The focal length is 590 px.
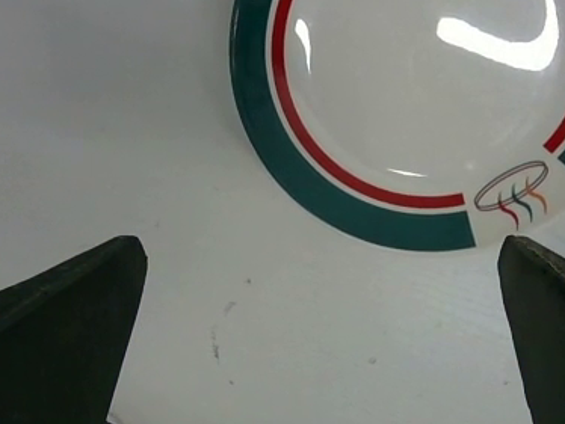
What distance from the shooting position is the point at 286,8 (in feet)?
0.902

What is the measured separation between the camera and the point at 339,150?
0.301 m

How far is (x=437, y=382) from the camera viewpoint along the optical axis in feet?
1.202

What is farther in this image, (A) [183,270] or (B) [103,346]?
(A) [183,270]

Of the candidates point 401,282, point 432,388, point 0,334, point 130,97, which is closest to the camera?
point 0,334

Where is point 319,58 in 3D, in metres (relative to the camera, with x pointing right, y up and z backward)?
(0.018, 0.076, -0.288)

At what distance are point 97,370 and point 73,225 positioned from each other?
0.787 ft

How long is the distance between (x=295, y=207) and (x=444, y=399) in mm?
159

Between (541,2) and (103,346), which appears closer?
(103,346)

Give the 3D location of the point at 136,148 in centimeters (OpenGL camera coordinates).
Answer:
(-7.9, 3.5, -33.1)

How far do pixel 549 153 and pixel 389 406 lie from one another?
0.191 metres

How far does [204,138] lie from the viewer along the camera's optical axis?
32.4 cm

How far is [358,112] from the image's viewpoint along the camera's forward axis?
29.6 centimetres

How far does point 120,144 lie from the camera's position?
33.1 cm

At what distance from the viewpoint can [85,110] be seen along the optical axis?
12.83 inches

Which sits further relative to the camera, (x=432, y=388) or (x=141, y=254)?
(x=432, y=388)

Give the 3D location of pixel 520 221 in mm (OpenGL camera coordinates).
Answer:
(121, -5, -291)

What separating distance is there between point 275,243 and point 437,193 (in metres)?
0.098

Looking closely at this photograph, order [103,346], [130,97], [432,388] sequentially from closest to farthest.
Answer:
1. [103,346]
2. [130,97]
3. [432,388]

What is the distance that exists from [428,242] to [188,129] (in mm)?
141

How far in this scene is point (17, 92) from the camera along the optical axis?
1.071 feet

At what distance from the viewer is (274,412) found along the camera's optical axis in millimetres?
387

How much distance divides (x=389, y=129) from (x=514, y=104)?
0.211 feet
